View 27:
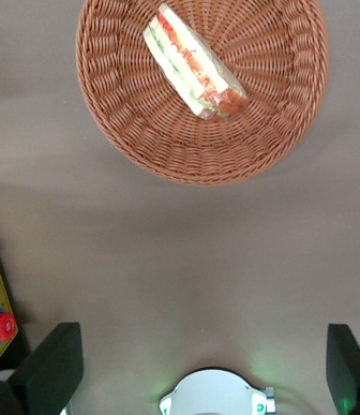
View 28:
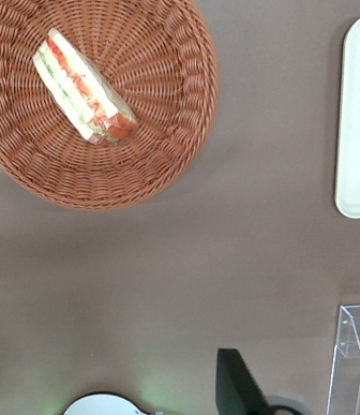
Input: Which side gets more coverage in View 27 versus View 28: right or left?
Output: Left
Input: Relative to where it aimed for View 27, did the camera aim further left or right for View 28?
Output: Right
